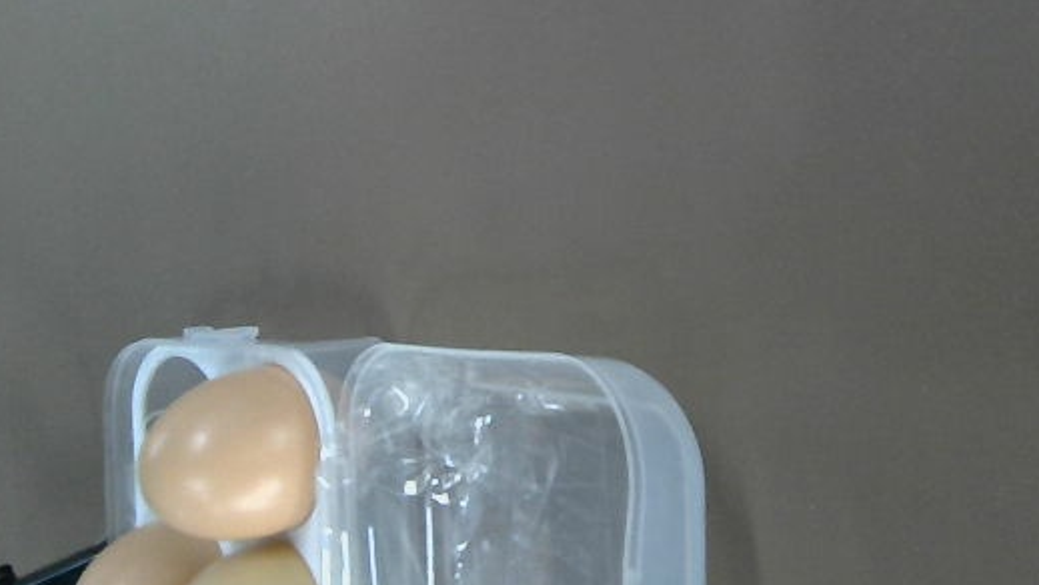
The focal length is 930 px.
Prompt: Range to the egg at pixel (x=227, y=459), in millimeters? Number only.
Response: 224

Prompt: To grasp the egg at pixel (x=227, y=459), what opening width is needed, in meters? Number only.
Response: 0.045

